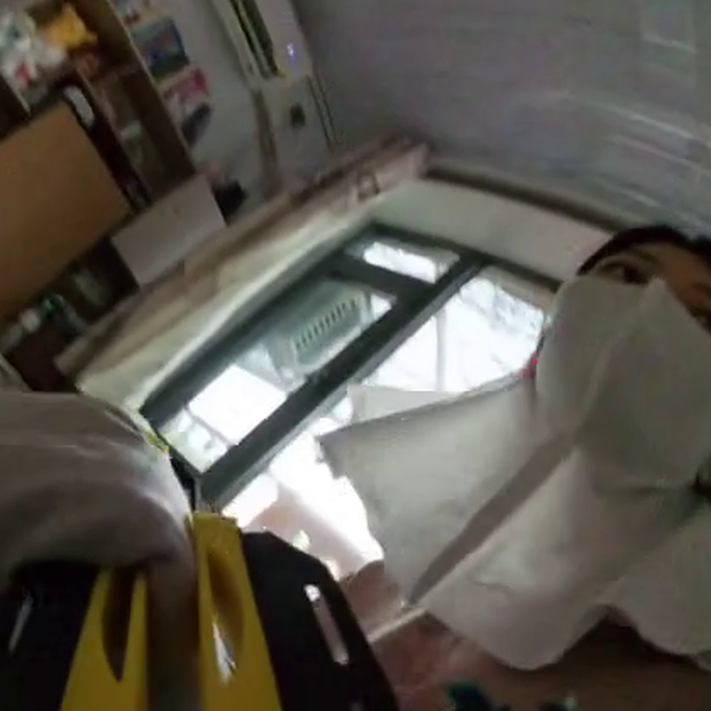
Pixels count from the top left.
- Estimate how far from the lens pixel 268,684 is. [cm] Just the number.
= 6
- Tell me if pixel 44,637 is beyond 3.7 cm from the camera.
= Yes
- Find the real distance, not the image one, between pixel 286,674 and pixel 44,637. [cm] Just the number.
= 4
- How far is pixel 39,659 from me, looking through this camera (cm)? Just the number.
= 5
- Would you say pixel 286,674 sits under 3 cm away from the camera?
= No
